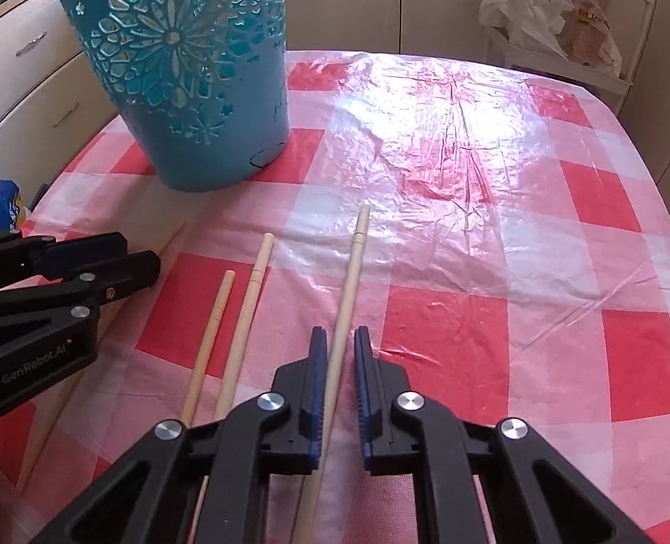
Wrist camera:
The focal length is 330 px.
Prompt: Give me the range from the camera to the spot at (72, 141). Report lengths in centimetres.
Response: About 87.7 centimetres.

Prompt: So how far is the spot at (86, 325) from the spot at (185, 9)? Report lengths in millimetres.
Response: About 123 millimetres.

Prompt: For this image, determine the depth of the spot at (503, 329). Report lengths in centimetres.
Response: About 12.6 centimetres.

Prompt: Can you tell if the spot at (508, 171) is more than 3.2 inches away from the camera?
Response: Yep.

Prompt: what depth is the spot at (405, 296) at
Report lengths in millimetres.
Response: About 140 millimetres.

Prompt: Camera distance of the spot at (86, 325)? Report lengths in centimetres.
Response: About 8.2 centimetres.

